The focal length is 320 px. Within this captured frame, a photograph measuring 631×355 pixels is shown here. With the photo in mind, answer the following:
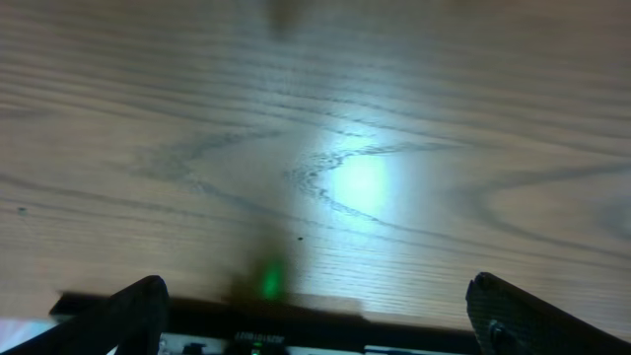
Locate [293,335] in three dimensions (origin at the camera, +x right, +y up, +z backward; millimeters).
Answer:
(-23, -152, -307)

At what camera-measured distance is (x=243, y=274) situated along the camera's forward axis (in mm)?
278

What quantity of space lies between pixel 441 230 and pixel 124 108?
8.76 inches

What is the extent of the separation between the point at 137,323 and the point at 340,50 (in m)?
0.14

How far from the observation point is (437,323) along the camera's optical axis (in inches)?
11.97

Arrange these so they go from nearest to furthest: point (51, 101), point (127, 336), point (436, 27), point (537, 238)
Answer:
point (127, 336) < point (436, 27) < point (51, 101) < point (537, 238)

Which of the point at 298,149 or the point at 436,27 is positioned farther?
the point at 298,149

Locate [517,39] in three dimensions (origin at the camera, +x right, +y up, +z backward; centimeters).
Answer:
(9.5, 6.6, -15.2)

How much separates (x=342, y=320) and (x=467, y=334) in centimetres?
12.3

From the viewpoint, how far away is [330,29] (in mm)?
155

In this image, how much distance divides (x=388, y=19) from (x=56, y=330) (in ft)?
0.53

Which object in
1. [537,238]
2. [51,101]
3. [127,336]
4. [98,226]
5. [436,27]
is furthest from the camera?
[98,226]

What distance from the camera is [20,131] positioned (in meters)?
0.20

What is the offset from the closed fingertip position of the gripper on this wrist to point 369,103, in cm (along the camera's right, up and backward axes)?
(2.9, 7.5, -8.1)

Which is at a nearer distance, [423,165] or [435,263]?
[423,165]

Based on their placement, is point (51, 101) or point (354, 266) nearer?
point (51, 101)

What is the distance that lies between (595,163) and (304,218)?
18.5 cm

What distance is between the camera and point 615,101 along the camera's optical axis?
0.17 meters

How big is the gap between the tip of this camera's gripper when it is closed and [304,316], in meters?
0.24

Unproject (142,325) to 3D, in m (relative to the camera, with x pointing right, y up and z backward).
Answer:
(-0.046, -0.039, -0.083)

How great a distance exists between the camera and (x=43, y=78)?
0.592 ft

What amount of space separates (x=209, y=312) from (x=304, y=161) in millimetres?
209

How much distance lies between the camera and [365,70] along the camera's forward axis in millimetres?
166

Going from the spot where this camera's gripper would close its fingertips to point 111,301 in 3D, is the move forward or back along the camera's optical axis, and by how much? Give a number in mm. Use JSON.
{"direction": "back", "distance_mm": 21}

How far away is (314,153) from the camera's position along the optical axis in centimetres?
19.9

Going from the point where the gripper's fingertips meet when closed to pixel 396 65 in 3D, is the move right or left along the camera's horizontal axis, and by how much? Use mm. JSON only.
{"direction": "right", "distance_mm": 41}

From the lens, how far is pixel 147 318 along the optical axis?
0.279 ft
